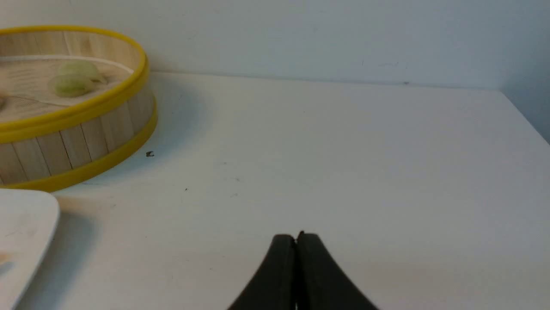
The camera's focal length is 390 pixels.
Comparing the surface at column 194, row 96 and the surface at column 383, row 149, the more distant object is the surface at column 194, row 96.
Taking depth into account, the surface at column 383, row 149 and the surface at column 35, row 285 are 34.7 cm apart.
The surface at column 326, row 186 is at a depth of 38.2 cm.
The z-distance from the camera to the surface at column 35, row 285 is 27.9 cm.
From the camera's viewpoint, the closer of the surface at column 471, row 152 and the surface at column 38, row 257 is the surface at column 38, row 257.
The surface at column 365, row 15 sits 51.6 cm from the camera.
The 3D distance between the surface at column 365, row 15 and the surface at column 326, row 186 comes to 26.4 cm.
